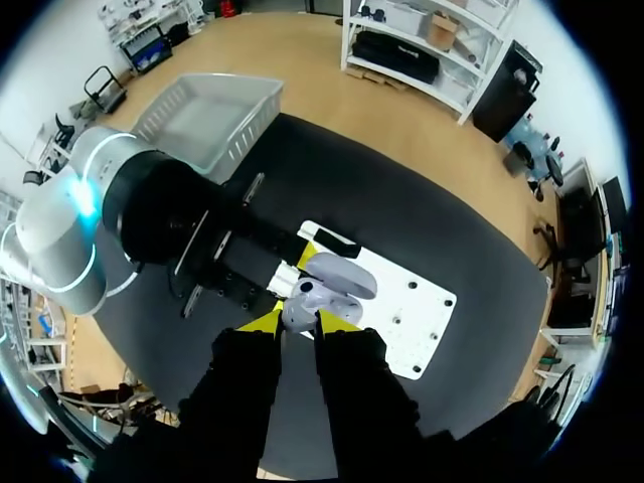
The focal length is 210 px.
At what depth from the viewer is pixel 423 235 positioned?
0.329 m

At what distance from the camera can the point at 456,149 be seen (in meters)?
1.247

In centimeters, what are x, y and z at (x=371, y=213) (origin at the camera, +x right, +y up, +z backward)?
(10.5, 3.5, -34.2)

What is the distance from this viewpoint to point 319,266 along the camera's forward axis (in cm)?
13.5

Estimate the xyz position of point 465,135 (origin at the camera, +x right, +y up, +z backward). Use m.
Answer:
(1.321, 0.841, -1.283)

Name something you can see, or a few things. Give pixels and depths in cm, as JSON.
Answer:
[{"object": "case", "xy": [319, 294], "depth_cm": 13.0}]

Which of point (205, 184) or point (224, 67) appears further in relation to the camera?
point (224, 67)

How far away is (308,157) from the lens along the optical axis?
1.230ft

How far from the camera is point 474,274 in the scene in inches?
12.06

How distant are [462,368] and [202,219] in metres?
0.468

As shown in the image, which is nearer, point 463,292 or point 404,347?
point 404,347

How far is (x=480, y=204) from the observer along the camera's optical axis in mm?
1138

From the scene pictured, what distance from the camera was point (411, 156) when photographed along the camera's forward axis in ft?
4.061

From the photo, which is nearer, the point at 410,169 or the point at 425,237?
the point at 425,237

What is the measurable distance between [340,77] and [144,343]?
6.651ft

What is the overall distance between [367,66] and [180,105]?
1.665 m

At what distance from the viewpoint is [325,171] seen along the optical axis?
0.366m

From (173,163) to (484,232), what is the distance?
0.494 m
